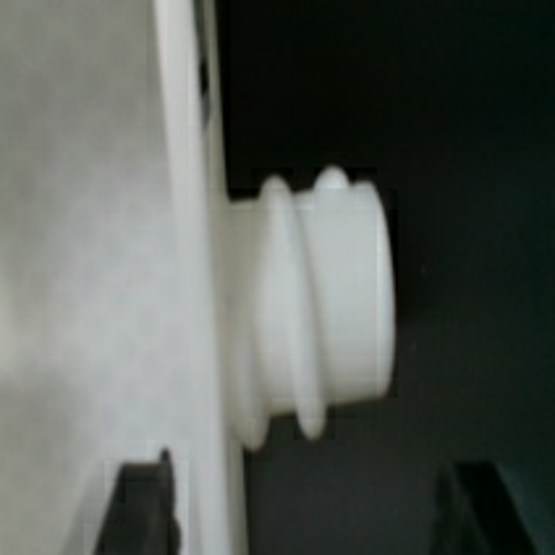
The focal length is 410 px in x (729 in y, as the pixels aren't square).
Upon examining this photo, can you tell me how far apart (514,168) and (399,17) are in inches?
1.41

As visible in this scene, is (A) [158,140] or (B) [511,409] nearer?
(A) [158,140]

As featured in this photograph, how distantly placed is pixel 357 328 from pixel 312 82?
0.040 metres

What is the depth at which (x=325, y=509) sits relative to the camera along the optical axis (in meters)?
0.113

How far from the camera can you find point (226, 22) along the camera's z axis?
0.087m

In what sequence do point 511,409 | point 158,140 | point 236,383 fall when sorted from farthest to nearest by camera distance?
point 511,409, point 158,140, point 236,383

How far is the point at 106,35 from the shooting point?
3.34 inches

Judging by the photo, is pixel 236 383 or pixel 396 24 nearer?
pixel 236 383

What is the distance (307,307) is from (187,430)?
53 millimetres

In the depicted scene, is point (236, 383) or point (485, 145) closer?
point (236, 383)

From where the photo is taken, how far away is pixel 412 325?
0.344 feet

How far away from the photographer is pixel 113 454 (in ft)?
0.338

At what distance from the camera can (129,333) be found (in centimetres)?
9.8

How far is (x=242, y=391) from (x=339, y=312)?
0.016 metres

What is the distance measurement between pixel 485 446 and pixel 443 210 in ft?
0.134

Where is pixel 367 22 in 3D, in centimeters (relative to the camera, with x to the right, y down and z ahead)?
(2.0, -3.1, 9.0)

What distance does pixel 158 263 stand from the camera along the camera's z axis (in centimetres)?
9.5

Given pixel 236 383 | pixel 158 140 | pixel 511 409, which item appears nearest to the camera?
pixel 236 383

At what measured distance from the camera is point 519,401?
0.366 ft

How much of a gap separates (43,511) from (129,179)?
54mm

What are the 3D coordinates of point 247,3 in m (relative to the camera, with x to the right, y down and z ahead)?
(-0.006, -0.033, 0.087)

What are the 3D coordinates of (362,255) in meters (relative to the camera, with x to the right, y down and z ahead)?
(0.013, -0.002, 0.064)

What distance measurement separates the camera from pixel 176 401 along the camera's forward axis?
10.2cm
